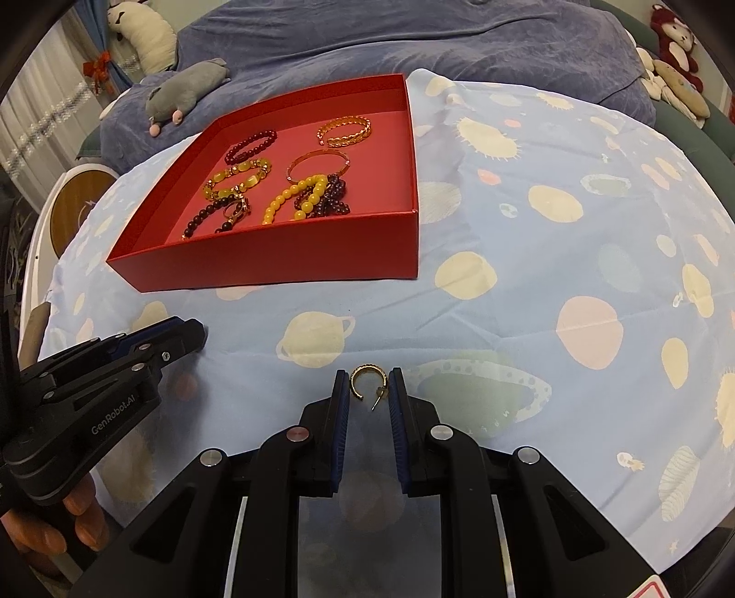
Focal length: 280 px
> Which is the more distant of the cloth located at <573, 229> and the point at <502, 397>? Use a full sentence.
Of the cloth located at <573, 229> and the point at <502, 397>, the more remote from the camera is the cloth located at <573, 229>.
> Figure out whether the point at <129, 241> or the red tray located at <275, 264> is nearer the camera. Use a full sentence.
From the camera's viewpoint, the closer of the red tray located at <275, 264> and the point at <129, 241> is the red tray located at <275, 264>.
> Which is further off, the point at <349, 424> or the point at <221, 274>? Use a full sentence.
Looking at the point at <349, 424> and the point at <221, 274>, the one further back is the point at <221, 274>.
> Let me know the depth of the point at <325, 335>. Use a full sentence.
The distance from the camera to the point at <325, 335> is 5.8 inches.
